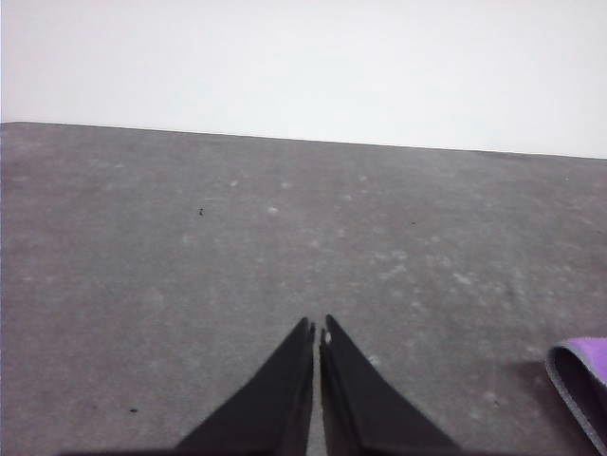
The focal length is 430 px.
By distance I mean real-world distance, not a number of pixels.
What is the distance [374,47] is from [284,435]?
0.67 metres

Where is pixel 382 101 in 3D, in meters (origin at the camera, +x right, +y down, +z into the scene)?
(0.109, -0.204, 0.700)

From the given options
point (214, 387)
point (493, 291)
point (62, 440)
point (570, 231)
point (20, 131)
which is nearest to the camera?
point (62, 440)

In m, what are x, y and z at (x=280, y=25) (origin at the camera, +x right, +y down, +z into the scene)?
(-0.052, -0.296, 0.635)

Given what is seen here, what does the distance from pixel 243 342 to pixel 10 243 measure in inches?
9.49

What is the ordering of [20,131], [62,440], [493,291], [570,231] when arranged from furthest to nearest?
[20,131], [570,231], [493,291], [62,440]

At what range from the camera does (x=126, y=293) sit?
0.34m

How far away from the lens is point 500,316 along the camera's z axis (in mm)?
356

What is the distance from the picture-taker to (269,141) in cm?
70.9

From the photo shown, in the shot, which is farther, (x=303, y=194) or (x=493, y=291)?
(x=303, y=194)

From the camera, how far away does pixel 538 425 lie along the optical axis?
0.26m

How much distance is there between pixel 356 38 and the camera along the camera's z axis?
65.1 cm

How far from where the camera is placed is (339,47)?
2.150 ft

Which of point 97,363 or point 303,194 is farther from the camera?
point 303,194

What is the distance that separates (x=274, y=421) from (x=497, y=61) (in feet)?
2.41

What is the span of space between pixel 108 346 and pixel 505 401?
26.2cm

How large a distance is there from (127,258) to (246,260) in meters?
0.10

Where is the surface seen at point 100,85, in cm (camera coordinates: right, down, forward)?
(-32.7, -21.4, 65.7)

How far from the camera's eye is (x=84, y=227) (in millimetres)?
416

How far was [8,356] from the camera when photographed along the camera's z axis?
27.2cm

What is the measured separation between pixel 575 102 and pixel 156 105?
684 millimetres

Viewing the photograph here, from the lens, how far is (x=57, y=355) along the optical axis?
27.8cm

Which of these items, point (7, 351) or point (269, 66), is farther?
point (269, 66)
